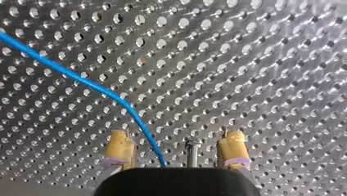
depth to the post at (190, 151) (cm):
27.7
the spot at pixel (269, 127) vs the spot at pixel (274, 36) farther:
spot at pixel (269, 127)
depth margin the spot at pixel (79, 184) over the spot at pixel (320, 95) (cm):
10.0
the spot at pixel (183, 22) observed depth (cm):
22.0
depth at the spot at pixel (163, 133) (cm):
28.3
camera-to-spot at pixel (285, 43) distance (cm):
22.1
